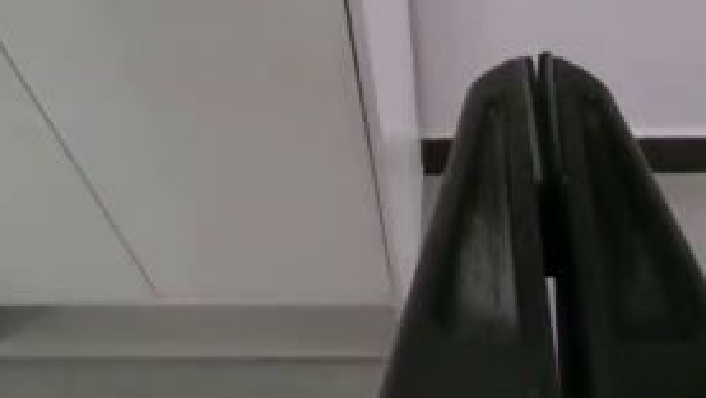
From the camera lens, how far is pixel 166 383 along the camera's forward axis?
1.092 meters

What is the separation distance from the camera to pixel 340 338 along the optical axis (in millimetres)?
1090

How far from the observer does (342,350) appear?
3.542 ft

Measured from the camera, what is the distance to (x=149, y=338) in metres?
1.117

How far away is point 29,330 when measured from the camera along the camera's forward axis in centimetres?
113.8
